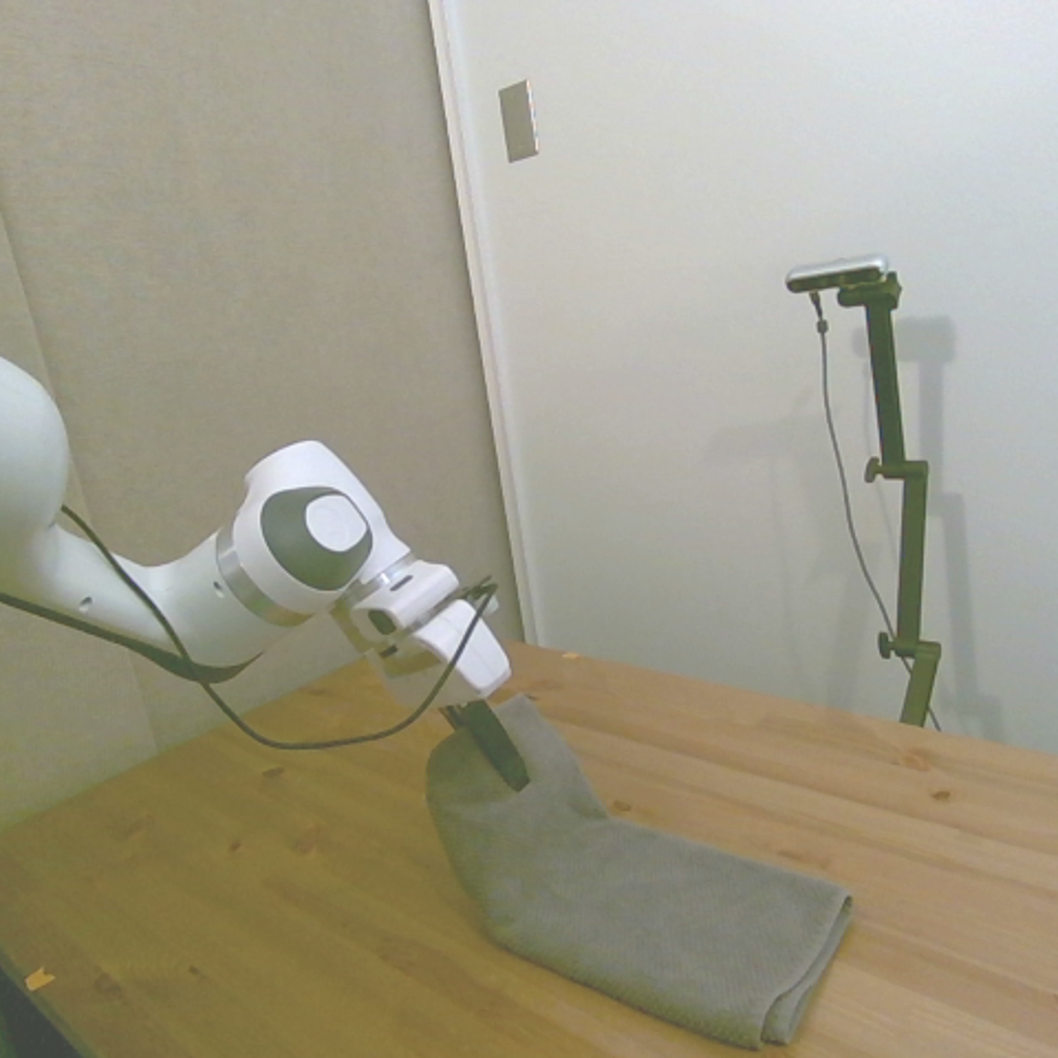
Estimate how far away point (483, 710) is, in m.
0.750
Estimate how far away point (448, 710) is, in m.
0.767
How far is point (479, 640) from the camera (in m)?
0.679
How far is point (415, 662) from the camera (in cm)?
74.4
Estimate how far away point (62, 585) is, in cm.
57.2
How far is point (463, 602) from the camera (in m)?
0.690
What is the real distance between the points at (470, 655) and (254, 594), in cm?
16.5
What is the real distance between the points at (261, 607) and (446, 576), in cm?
14.2
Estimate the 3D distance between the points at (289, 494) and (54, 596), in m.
0.165
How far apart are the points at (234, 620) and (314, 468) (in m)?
0.140
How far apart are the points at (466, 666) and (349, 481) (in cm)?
18.6
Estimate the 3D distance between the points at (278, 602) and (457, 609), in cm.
13.5
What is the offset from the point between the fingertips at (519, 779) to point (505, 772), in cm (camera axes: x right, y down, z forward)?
-1.1, -1.0, -1.4
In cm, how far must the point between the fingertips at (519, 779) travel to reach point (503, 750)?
3.4
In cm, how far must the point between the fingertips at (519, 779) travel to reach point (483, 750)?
4.2
